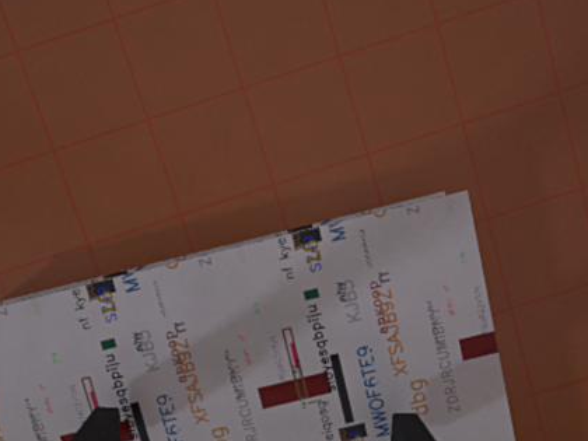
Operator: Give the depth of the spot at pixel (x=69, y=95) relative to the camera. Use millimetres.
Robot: 177 mm.
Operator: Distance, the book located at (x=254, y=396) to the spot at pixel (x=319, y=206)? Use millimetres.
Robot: 81 mm.
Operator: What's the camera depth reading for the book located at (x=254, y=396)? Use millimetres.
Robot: 169 mm.
